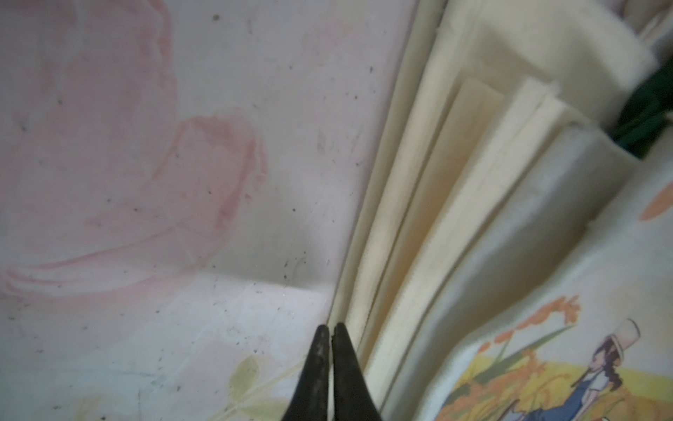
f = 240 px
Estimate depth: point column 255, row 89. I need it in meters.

~0.079m

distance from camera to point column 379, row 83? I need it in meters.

~0.087m

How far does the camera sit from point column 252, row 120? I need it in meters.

~0.082m

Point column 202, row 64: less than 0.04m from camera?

no

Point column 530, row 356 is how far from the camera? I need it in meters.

~0.153m

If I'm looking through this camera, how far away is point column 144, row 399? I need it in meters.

~0.106m

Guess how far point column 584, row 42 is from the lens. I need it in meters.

~0.085m

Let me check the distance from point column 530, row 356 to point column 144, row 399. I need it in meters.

~0.219m

